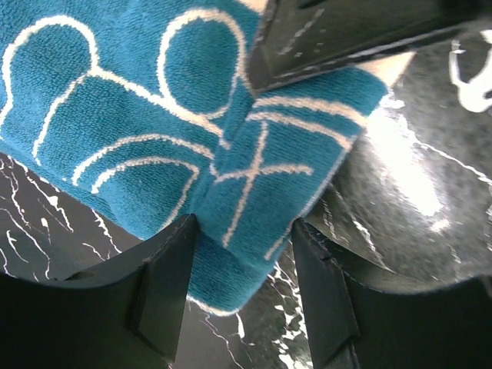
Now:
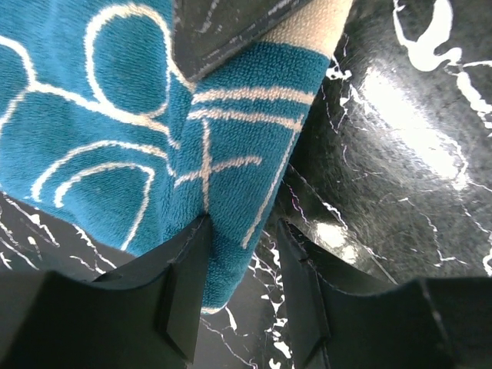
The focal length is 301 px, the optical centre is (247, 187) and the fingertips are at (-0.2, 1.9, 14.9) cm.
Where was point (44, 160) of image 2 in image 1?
[93, 144]
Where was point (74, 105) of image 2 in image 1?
[132, 95]
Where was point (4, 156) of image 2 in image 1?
[54, 135]
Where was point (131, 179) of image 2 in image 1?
[173, 176]
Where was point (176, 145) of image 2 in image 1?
[227, 146]
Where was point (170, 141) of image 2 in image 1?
[222, 141]
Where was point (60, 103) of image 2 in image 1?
[119, 91]
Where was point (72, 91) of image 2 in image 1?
[134, 81]
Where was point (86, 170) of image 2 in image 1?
[132, 160]
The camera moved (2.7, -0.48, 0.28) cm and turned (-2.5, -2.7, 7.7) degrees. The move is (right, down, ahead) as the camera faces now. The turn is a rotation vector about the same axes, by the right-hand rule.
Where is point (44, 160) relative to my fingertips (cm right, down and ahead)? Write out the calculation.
In image 1: (93, 144)
Lens distortion: small
Without the rotation = (93, 144) rotated by (2.5, 2.7, -7.7) degrees = (105, 151)
Shift in x = 105 - 44 = 61 px
Pixels from centre = 105 - 247 = -142 px
Depth = (focal length * move right - pixels from centre * move ahead) / shift = (301 * 2.7 - (-142) * 0.28) / 61 = (812.7 - (-39.76)) / 61 = 852.46 / 61 = 14.0 cm
Right of the camera ~ -9.6 cm
Down from the camera ~ -1.3 cm
From the fingertips = (right, down, depth) - fingertips = (-9.6, -1.3, 14.0) - (-0.2, 1.9, 14.9) = (-9.4, -3.2, -0.9) cm
Between the fingers? no
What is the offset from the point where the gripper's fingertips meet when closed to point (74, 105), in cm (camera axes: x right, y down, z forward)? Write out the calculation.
In image 1: (132, 95)
Lens distortion: small
Without the rotation = (132, 95) rotated by (2.5, 2.7, -7.7) degrees = (135, 98)
Shift in x = 135 - 74 = 61 px
Pixels from centre = 135 - 247 = -112 px
Depth = (focal length * move right - pixels from centre * move ahead) / shift = (301 * 2.7 - (-112) * 0.28) / 61 = (812.7 - (-31.36)) / 61 = 844.06 / 61 = 13.8 cm
Right of the camera = (x - centre x) * depth / focal length = (74 - 247) * 13.8 / 301 = -7.9 cm
Down from the camera = (y - centre y) * depth / focal length = (105 - 187) * 13.8 / 301 = -3.8 cm
From the fingertips = (right, down, depth) - fingertips = (-7.9, -3.8, 13.8) - (-0.2, 1.9, 14.9) = (-7.7, -5.7, -1.1) cm
Between the fingers? no
